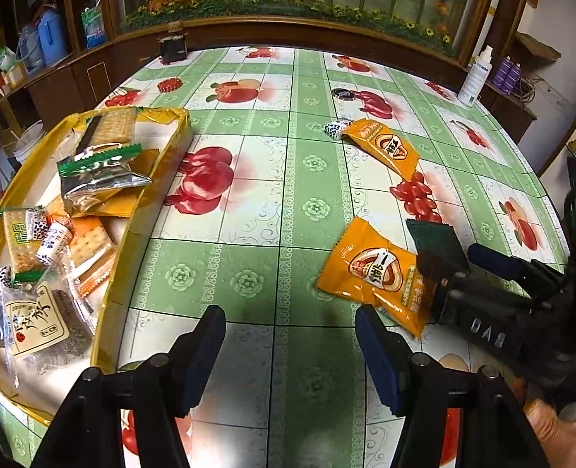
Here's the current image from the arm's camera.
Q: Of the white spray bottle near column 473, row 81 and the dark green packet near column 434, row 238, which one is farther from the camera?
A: the white spray bottle
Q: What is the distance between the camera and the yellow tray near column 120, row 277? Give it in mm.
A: around 136 millimeters
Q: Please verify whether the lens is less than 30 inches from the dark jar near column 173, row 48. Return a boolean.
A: true
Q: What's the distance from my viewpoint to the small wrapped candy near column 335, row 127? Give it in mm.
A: around 260 millimeters
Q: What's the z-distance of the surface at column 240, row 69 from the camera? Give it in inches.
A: around 14.8 inches
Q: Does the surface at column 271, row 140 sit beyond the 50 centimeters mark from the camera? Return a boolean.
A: false
